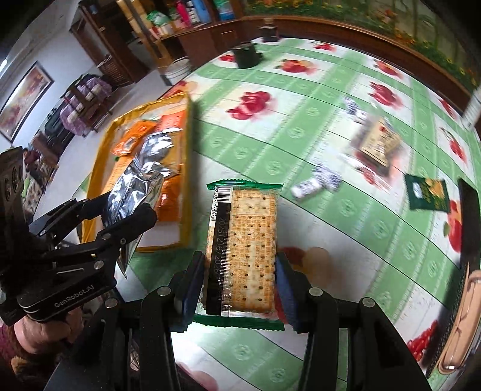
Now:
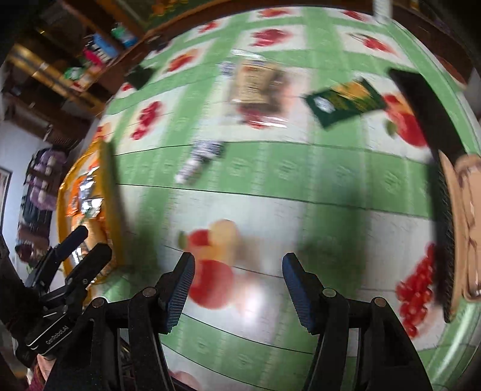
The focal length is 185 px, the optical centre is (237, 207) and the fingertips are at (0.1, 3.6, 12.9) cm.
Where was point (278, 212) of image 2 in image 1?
[364, 260]
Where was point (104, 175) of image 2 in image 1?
[187, 136]
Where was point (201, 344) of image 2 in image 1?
[242, 351]
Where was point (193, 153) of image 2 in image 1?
[318, 176]
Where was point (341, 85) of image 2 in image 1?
[430, 179]
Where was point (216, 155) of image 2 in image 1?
[334, 188]
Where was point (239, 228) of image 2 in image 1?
[332, 262]
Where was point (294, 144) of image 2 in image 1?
[390, 211]
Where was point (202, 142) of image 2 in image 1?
[327, 170]
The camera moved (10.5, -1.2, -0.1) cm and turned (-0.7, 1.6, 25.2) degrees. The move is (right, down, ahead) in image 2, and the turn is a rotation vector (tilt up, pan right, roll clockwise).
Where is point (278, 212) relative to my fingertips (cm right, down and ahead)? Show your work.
Match in image 1: (364, 260)
Lens distortion: too large to triangulate
Depth by eye ≈ 16.1 cm
Right of the camera = (x - centre x) · depth / focal length = (278 - 237) · 16.1 / 185 = 3.6 cm
Down from the camera = (y - centre y) · depth / focal length = (212 - 207) · 16.1 / 185 = 0.4 cm
Offset = (right, down, depth) - fingertips = (3.6, 0.4, 16.1) - (0.1, 3.6, 12.9) = (3.5, -3.2, 3.2) cm
Between the fingers? no
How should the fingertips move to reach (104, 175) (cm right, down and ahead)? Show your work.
Match in image 1: (187, 136)
Lens distortion: too large to triangulate
Depth by eye ≈ 24.7 cm
Right of the camera ≈ -22.2 cm
Down from the camera ≈ -5.3 cm
Offset = (right, down, depth) - fingertips = (-22.2, -5.3, 24.7) - (0.1, 3.6, 12.9) = (-22.3, -8.9, 11.8) cm
Between the fingers? no
